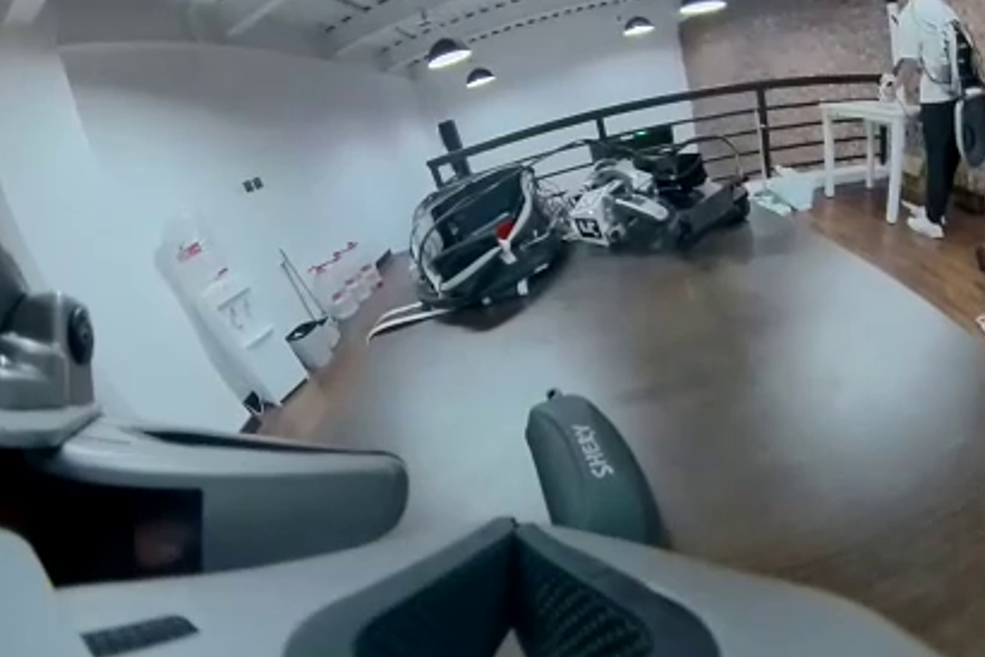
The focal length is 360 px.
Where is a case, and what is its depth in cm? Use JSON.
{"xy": [590, 466], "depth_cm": 22.1}
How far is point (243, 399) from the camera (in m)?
2.014
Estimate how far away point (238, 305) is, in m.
1.862
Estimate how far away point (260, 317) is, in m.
1.994
